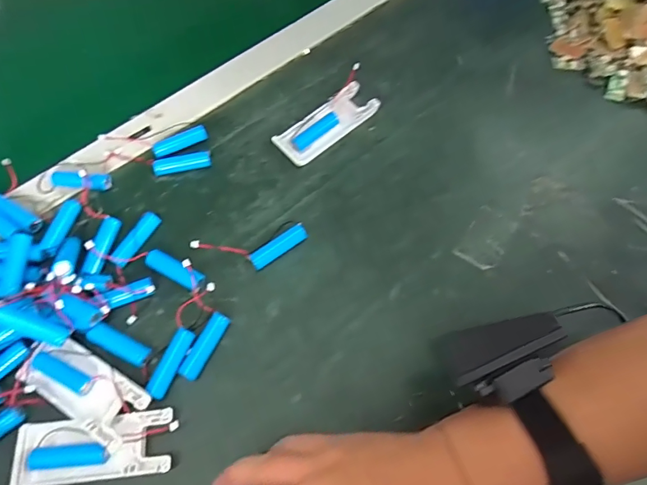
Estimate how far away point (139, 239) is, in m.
0.369
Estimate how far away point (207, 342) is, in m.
0.331
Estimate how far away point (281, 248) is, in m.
0.366
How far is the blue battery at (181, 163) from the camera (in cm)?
41.2
